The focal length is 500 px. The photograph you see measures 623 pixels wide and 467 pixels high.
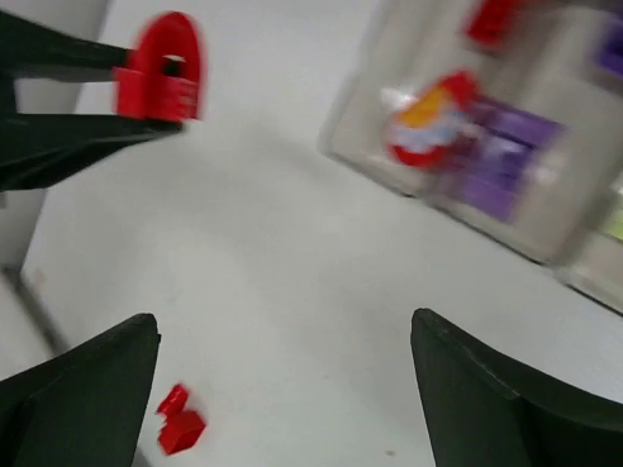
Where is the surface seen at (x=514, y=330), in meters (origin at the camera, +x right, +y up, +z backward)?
(0.122, -0.059, -0.300)

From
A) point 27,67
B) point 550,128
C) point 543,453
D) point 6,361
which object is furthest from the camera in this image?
point 6,361

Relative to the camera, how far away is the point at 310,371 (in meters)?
0.384

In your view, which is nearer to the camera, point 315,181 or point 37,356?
point 315,181

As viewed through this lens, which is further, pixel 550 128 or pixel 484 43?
pixel 484 43

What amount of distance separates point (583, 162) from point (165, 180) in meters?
0.368

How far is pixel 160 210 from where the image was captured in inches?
19.77

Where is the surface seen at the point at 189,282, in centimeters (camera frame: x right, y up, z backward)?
(-11.6, -4.7, -47.1)

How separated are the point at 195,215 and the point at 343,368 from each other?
0.671ft

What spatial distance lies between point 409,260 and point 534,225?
0.082 metres

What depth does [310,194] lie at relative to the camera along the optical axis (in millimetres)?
394

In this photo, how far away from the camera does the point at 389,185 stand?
35.5cm

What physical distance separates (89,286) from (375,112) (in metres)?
0.395

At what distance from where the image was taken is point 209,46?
473 mm

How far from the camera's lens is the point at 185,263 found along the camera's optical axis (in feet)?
1.557

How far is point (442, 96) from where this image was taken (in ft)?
0.985

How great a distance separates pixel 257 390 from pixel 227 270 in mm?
107

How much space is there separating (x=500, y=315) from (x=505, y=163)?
9.2cm

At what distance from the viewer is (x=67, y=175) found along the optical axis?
227 mm

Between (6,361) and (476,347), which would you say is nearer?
(476,347)

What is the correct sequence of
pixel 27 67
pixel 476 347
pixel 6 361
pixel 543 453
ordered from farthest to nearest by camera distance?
pixel 6 361 → pixel 27 67 → pixel 476 347 → pixel 543 453

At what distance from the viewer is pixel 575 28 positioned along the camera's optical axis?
29.1 centimetres

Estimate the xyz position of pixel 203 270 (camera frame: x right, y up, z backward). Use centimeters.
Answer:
(-10.0, -3.4, -46.0)
